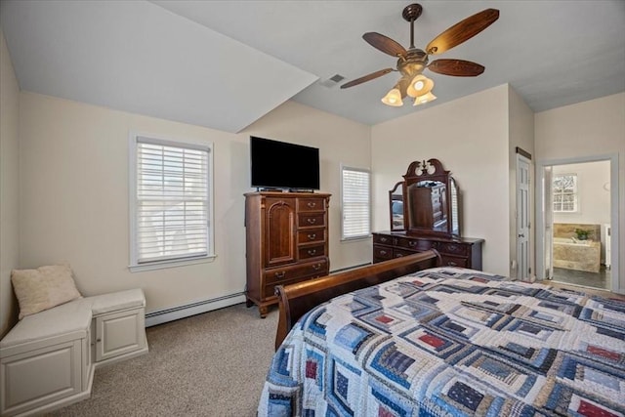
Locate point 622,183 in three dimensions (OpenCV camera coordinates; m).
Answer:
(4.49, -0.37, 3.75)

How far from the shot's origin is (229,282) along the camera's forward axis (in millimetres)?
3480

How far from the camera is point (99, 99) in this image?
2527 mm

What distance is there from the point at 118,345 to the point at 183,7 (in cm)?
281

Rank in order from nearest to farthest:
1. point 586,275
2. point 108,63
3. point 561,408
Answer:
1. point 561,408
2. point 108,63
3. point 586,275

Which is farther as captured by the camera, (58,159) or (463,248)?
(463,248)

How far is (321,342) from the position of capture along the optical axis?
128cm

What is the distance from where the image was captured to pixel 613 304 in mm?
1526

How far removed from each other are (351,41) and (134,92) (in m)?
2.16

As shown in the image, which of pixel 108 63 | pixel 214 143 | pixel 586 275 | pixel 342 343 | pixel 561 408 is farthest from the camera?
pixel 586 275

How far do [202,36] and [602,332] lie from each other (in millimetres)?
3225

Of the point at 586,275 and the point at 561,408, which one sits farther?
the point at 586,275

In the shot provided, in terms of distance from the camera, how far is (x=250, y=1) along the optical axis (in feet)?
6.33

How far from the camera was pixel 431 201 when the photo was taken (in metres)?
4.08

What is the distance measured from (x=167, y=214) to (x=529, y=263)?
5.38 m

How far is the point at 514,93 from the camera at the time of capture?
360 centimetres

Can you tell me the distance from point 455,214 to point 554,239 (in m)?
4.13

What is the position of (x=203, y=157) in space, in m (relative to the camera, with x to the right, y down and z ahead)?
(-1.38, -0.64, 3.28)

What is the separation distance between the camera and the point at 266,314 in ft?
10.3

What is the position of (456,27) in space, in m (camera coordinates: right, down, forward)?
(0.97, -1.22, 1.74)

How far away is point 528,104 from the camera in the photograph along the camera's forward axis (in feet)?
13.5

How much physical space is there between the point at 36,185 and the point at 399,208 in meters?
4.62

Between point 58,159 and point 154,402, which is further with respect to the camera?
point 58,159
